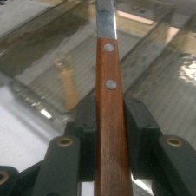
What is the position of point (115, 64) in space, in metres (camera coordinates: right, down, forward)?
(0.009, -0.016, 0.093)

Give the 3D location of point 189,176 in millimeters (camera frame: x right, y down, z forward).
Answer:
(25, 22, 52)

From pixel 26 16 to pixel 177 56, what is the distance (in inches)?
14.67

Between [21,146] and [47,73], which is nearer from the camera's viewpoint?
[21,146]

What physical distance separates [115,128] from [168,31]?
308 millimetres

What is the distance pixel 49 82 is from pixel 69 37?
0.106 metres

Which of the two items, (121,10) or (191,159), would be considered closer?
(191,159)

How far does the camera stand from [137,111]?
79 mm

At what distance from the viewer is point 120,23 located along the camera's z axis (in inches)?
15.66

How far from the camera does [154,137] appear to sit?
2.67 inches

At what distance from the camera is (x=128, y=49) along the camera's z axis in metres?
0.365

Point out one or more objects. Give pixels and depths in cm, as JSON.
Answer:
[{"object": "knife handle", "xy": [108, 102], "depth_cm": 8.4}]

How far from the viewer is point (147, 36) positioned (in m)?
0.264

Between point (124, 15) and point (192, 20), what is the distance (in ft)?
0.435

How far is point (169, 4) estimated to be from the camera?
1.032ft

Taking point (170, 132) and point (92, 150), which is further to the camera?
point (170, 132)

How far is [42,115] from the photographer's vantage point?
258 millimetres

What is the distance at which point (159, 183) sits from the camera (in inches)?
2.65
